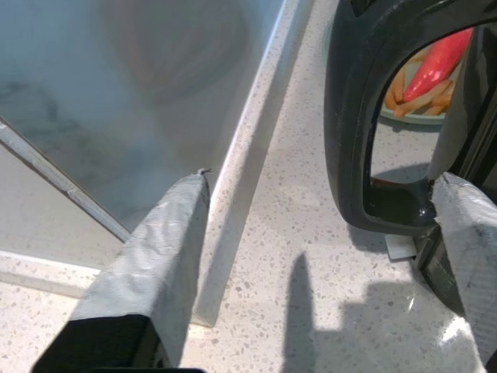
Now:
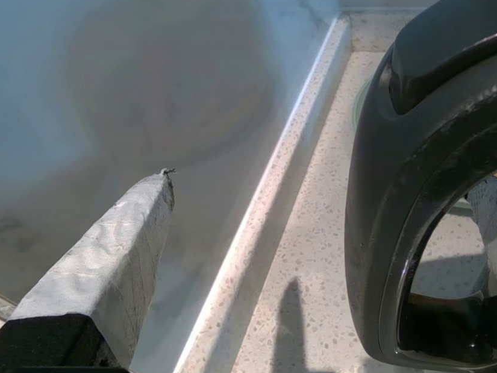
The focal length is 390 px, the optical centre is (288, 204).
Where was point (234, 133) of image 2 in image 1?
[220, 63]
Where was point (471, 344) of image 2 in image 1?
[420, 213]
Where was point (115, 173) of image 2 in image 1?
[135, 92]
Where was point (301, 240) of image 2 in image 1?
[282, 160]
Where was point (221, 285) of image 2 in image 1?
[218, 195]
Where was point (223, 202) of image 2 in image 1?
[216, 125]
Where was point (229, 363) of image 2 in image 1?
[230, 260]
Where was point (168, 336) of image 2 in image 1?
hidden
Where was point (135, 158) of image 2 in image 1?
[148, 80]
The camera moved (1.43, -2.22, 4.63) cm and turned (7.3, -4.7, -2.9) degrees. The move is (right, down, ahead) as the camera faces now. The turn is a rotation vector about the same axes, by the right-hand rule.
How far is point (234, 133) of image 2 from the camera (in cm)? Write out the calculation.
In image 1: (220, 63)
Lens distortion: small
Without the rotation = (220, 63) rotated by (-7.3, 4.7, 2.9) degrees = (260, 116)
Shift in x = 260 - 234 = 26 px
Pixels from centre = 260 - 288 = -28 px
Depth = (focal length * move right - pixels from centre * move ahead) / shift = (390 * 1.43 - (-28) * 4.63) / 26 = (557.7 - (-129.64)) / 26 = 687.34 / 26 = 26.4 cm
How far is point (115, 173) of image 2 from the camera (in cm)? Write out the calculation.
In image 1: (135, 92)
Lens distortion: small
Without the rotation = (135, 92) rotated by (-7.3, 4.7, 2.9) degrees = (179, 140)
Shift in x = 179 - 115 = 64 px
Pixels from centre = 179 - 288 = -109 px
Depth = (focal length * move right - pixels from centre * move ahead) / shift = (390 * 1.43 - (-109) * 4.63) / 64 = (557.7 - (-504.67)) / 64 = 1062.37 / 64 = 16.6 cm
